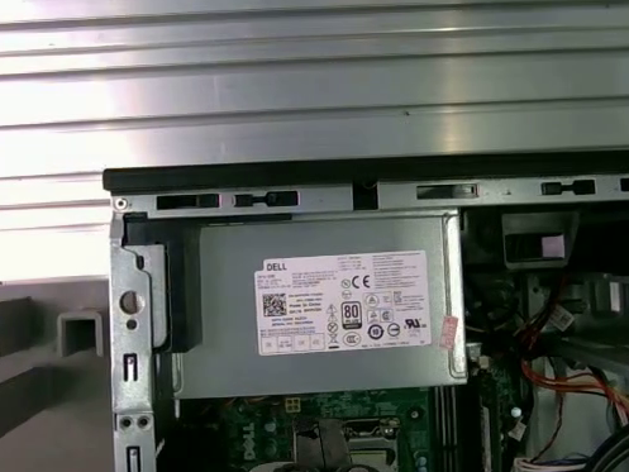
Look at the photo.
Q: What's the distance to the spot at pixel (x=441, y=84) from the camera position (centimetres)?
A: 39.7 centimetres
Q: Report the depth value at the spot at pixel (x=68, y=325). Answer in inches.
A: 12.9 inches
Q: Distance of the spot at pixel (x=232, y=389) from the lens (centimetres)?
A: 21.9 centimetres
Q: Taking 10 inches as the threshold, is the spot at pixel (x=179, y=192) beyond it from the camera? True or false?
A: False
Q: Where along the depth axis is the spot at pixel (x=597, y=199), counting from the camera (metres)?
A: 0.225 metres
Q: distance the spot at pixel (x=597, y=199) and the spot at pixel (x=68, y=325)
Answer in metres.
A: 0.317 metres
